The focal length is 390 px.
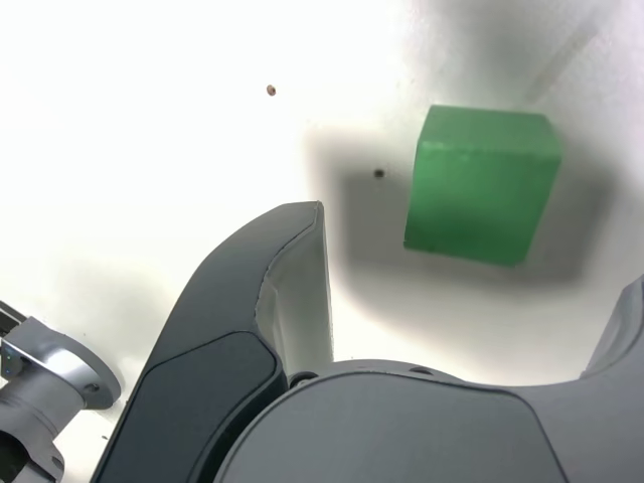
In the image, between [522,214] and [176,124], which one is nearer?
[522,214]

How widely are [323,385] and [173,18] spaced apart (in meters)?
0.17

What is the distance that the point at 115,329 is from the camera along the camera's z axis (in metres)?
0.33

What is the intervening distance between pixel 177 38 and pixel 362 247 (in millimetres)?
126

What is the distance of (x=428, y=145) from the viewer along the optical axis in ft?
0.40

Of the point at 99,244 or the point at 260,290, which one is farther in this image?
the point at 99,244

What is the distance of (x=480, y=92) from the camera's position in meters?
0.14

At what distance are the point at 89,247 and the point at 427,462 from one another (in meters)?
0.29

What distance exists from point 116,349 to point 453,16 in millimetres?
354

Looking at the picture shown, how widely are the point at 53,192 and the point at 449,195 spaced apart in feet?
0.82

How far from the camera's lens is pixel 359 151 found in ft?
0.56

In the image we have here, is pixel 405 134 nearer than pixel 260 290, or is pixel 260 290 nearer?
pixel 260 290

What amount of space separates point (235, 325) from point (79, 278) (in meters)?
0.28

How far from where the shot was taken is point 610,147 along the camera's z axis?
0.14 m

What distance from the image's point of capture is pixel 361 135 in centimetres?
16.6

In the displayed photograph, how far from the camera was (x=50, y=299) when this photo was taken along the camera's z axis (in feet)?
1.09

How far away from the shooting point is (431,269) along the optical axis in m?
0.19

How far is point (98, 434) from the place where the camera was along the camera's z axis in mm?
485

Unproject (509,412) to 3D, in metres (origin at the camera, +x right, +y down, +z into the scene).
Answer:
(0.026, 0.023, 0.053)

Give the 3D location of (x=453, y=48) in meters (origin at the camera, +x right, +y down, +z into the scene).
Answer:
(0.047, -0.068, 0.138)

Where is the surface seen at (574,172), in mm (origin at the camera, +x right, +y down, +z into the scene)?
(97, -26, 147)

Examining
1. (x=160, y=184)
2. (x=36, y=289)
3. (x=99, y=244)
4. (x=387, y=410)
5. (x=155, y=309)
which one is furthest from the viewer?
(x=36, y=289)

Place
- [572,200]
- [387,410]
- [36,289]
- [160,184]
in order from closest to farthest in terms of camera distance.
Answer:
[387,410] < [572,200] < [160,184] < [36,289]
